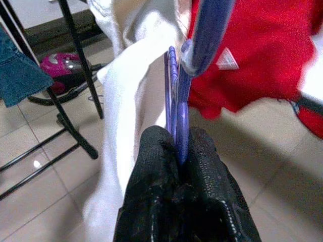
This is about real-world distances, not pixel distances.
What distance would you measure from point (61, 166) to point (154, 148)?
3.316 ft

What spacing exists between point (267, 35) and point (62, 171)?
0.972m

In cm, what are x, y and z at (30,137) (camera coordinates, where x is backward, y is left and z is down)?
(-107.5, 69.1, 8.9)

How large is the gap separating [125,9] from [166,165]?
268 mm

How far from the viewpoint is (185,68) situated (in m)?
0.059

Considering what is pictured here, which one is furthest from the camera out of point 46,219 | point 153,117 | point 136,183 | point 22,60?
point 46,219

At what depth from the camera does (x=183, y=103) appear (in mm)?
76

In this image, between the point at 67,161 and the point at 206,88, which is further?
the point at 67,161

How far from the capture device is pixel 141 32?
289 millimetres

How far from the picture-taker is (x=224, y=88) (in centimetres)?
24.7

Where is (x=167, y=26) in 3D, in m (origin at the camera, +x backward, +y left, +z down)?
(-0.270, -0.008, -0.124)

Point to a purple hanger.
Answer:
(178, 108)

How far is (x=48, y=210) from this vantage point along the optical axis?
83.0 centimetres

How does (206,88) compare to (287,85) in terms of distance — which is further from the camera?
(206,88)

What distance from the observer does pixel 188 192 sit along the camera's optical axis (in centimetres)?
6.0

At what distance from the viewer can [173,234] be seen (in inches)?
2.14

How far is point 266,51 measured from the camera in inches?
8.06

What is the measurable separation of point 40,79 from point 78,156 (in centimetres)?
54.7
